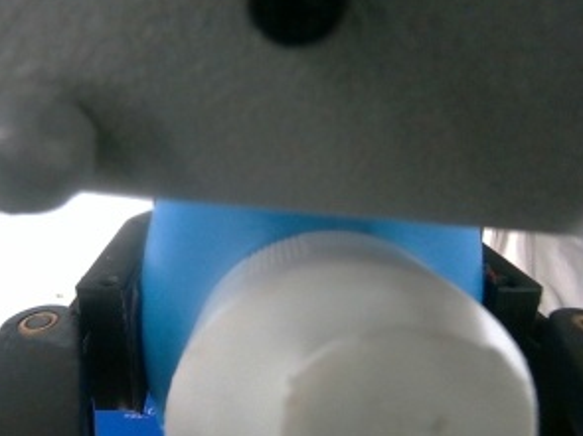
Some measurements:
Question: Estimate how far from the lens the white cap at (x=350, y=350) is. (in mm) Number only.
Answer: 52

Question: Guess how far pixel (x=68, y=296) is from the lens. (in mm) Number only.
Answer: 322

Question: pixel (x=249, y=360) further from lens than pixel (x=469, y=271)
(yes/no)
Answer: no

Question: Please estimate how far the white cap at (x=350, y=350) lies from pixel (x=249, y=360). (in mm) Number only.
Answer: 12

